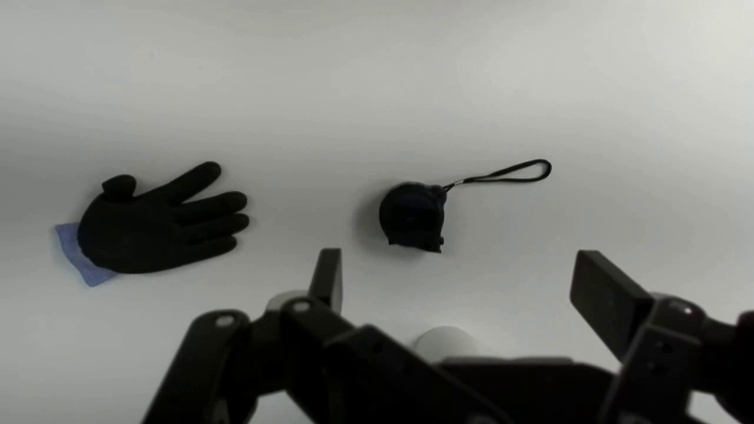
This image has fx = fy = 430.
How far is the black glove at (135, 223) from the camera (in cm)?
39.7
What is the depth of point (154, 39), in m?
0.389
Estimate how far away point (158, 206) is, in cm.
40.5
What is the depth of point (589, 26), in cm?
37.7
